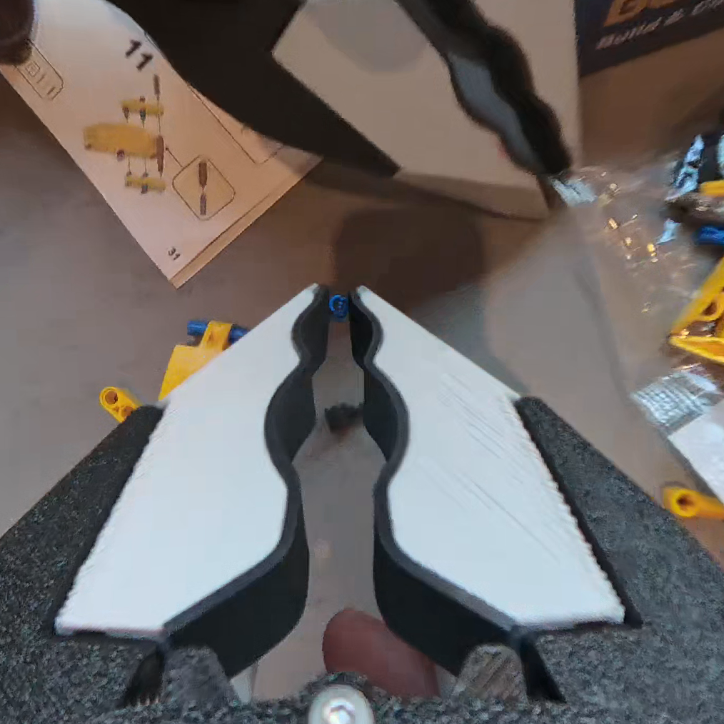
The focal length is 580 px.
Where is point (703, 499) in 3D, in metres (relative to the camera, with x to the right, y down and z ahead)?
(0.095, 0.038, 0.165)

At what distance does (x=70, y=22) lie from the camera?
207 millimetres

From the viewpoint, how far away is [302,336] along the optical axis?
0.383 ft

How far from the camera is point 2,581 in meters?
0.07

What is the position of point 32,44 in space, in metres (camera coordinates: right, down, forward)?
(-0.123, -0.119, 0.209)

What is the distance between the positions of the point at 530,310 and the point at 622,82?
0.08 m

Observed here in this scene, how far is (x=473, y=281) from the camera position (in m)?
0.18

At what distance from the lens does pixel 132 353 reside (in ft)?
0.65

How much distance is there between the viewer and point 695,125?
0.582 ft

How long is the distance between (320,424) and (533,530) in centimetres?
11.7

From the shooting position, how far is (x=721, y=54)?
0.584 ft

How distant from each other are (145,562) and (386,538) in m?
0.03

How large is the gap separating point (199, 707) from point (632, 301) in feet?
0.54

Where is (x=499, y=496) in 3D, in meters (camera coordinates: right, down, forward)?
(0.019, 0.018, 0.080)

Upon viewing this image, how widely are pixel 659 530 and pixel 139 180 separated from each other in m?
0.19

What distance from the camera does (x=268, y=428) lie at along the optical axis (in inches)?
3.57

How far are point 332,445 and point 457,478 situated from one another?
10.6cm

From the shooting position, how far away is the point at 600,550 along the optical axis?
0.07 metres
